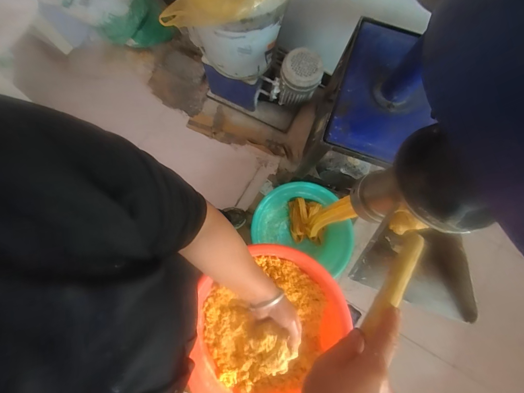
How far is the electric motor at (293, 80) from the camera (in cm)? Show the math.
Opposite edges: (309, 49), (284, 106)
Physical span ~ 27.4 cm
Apparent span = sqrt((309 - 284)**2 + (106 - 49)**2) = 62 px
Focal length ~ 270 px
Distance = focal length * physical span / apparent span = 270 * 27.4 / 62 = 119.3 cm
